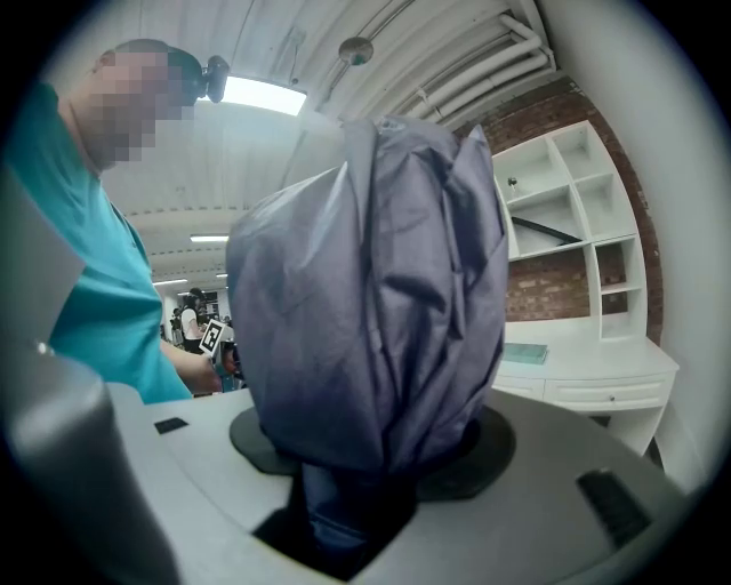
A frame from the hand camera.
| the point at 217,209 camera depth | 200 centimeters |
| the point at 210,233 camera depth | 226 centimeters |
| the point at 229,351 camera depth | 28 centimeters |
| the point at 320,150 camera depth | 158 centimeters |
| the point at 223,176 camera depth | 148 centimeters |
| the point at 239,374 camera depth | 28 centimeters |
